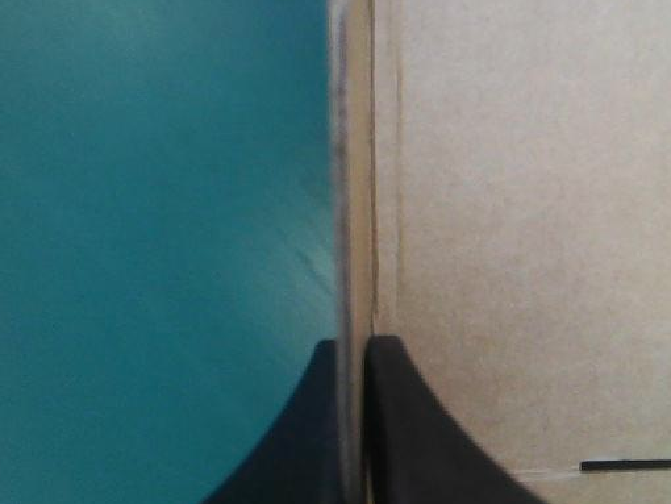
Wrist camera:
How far from the camera would you say the spot at pixel <178, 261> is?

25.3cm.

How much distance lies between the spot at pixel <75, 229> and the spot at pixel <307, 288>, point to point?

9.6cm.

Please tell me the depth of the spot at pixel <75, 229> as seen from the camera.

25.9cm.

The spot at pixel <346, 359> is how far from the spot at pixel <133, 233>?

16.9cm.

How far is the spot at pixel <346, 359> from where the picture was taken?

10.7cm.

